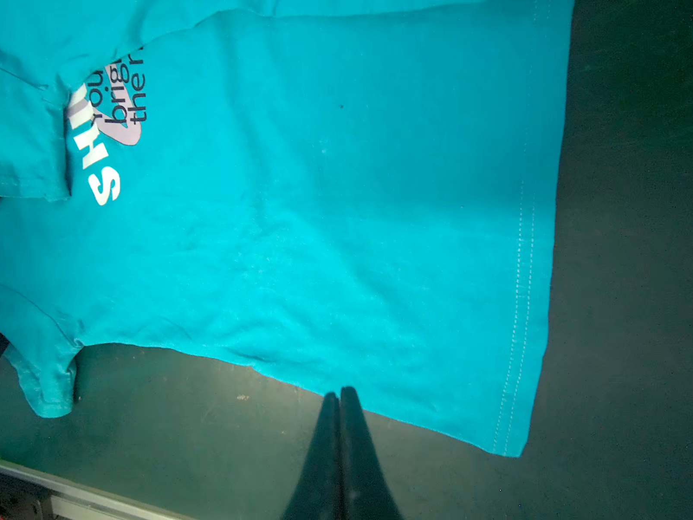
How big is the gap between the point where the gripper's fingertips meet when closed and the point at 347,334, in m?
0.111

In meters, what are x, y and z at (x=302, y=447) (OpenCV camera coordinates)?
(-0.036, 0.138, 0.233)

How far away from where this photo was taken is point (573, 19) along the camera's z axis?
15.3 centimetres

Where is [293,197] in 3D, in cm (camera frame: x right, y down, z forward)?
(-3.7, -4.1, 19.8)

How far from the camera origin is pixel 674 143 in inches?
6.08

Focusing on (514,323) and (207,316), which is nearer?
(514,323)

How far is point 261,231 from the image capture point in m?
0.208

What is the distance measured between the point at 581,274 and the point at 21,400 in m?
0.524

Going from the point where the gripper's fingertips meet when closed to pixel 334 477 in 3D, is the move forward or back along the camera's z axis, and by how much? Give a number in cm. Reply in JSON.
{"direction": "back", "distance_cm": 3.0}

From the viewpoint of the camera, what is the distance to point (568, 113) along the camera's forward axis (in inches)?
6.33

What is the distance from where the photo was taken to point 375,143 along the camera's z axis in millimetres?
180

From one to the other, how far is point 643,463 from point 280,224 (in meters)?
0.259

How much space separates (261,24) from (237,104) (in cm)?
4.9

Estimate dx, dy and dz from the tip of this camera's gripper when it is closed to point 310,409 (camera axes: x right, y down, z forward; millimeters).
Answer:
(-22, 60, 129)

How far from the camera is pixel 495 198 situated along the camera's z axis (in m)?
0.174

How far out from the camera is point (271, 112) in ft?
0.624

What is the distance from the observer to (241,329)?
0.225 meters

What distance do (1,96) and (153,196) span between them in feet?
0.587

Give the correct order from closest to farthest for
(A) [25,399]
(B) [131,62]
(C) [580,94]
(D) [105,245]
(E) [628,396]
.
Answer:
(C) [580,94], (E) [628,396], (B) [131,62], (D) [105,245], (A) [25,399]

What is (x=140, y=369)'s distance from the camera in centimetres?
25.7

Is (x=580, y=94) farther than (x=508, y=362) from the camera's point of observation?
No

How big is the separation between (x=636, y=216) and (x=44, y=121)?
427 millimetres

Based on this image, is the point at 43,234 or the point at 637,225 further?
the point at 43,234

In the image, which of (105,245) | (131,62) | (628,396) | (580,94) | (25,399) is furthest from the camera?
(25,399)

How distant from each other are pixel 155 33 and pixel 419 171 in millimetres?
212

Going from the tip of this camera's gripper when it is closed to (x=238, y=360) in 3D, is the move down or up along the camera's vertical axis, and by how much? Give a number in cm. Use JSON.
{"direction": "down", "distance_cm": 2.7}

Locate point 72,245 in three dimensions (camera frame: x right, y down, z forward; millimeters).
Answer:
(-248, -12, 250)
